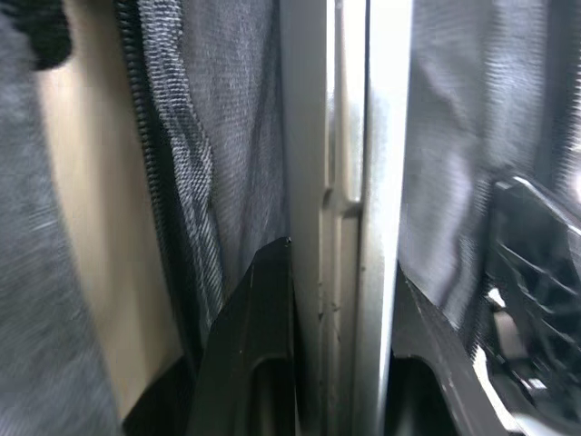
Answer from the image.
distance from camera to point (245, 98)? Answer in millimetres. 86
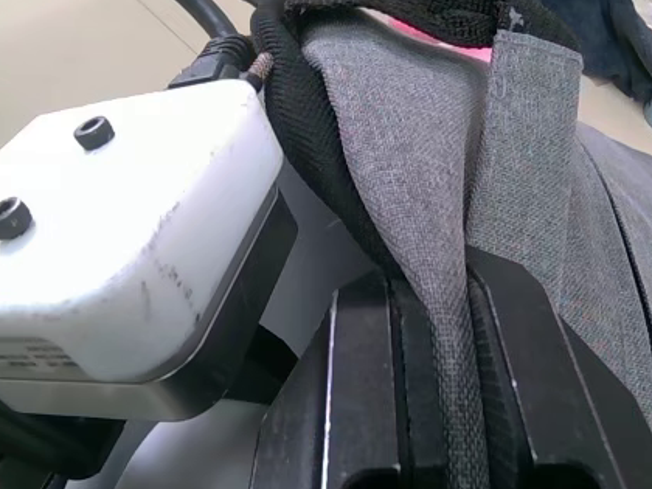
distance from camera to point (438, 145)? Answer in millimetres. 99
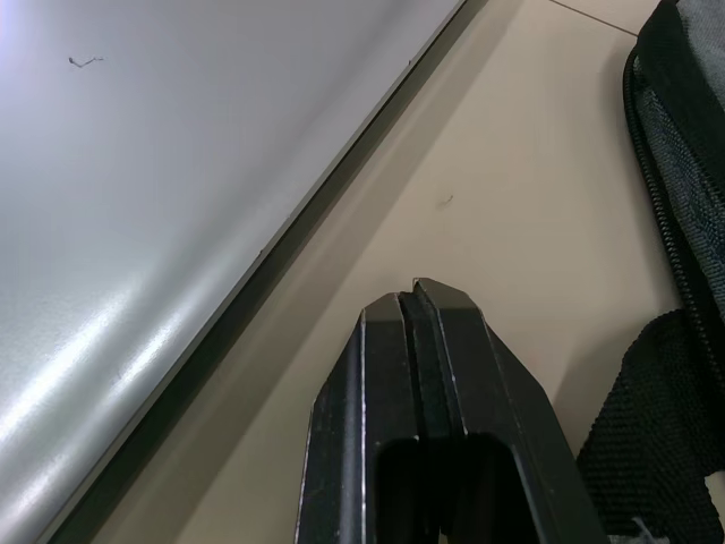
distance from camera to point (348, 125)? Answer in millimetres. 117
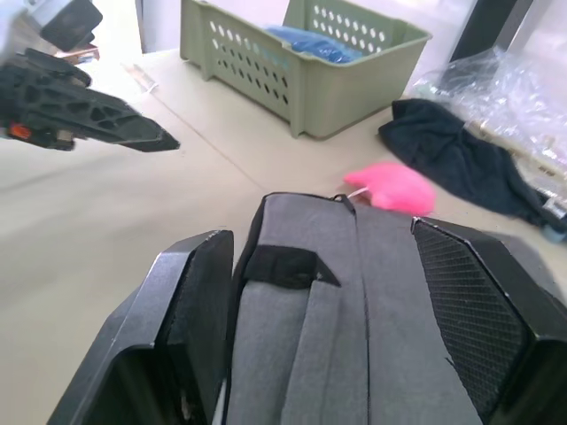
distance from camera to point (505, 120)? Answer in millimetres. 471
